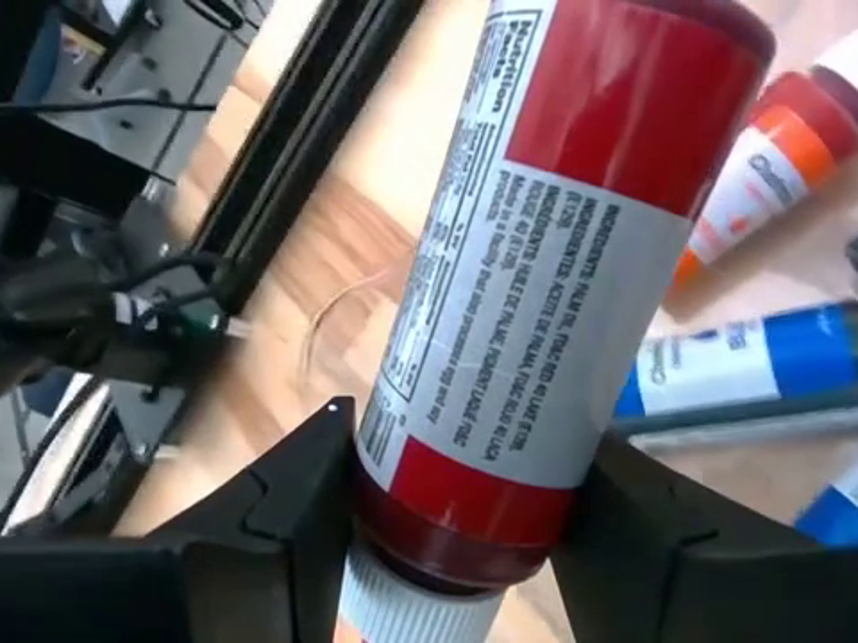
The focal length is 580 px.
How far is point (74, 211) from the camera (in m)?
0.719
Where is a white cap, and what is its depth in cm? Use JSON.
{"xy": [424, 599], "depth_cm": 8.4}
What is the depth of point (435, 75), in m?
0.328
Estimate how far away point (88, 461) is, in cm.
45.9
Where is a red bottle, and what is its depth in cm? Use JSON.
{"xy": [567, 268], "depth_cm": 6.8}
